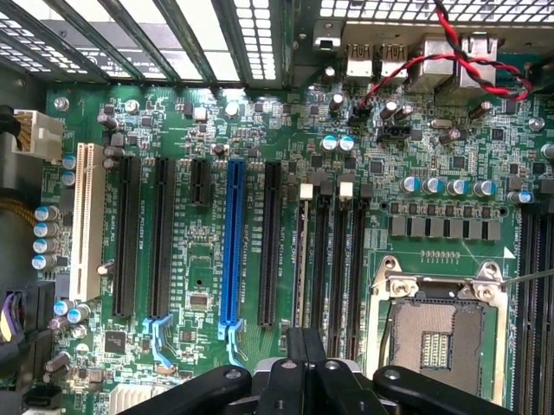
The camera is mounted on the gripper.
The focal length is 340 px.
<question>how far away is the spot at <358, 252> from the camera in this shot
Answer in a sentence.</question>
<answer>It's about 7.5 inches away.</answer>
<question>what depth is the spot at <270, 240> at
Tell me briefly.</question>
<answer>Somewhere near 7.3 inches.</answer>
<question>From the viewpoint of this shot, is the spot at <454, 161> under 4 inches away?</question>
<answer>no</answer>
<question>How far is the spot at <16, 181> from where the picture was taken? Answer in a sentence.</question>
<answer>Its depth is about 7.4 inches.</answer>
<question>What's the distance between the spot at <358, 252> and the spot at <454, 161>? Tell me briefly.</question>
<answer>Just about 2.9 inches.</answer>
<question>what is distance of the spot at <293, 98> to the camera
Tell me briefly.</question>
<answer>7.7 inches from the camera.</answer>
